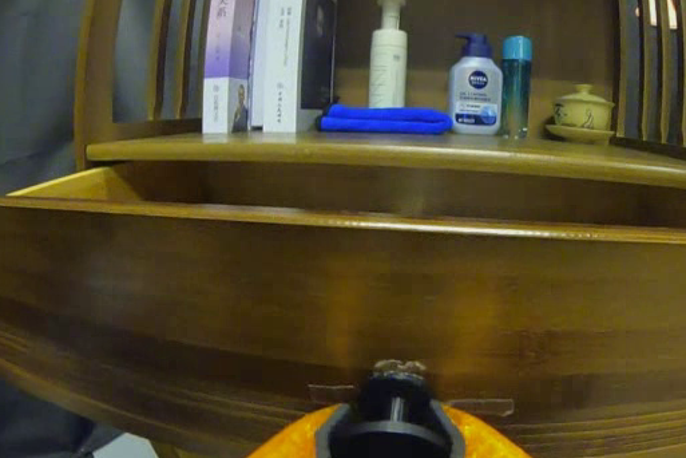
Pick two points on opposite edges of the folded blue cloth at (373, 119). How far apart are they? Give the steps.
Actual span ≈ 13.8 cm
Edges: (320, 118), (452, 122)
Span in the image = √((452 - 320)² + (122 - 118)²) = 132 px
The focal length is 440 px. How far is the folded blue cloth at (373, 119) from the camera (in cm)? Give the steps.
Distance from the camera = focal length · actual span / span in the image = 440 · 13.8 / 132 = 46.0 cm
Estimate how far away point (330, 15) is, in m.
0.490
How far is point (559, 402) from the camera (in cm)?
14.7
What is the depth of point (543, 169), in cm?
25.6
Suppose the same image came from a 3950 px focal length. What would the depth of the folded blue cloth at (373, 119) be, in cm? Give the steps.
Distance from the camera = focal length · actual span / span in the image = 3950 · 13.8 / 132 = 413.0 cm
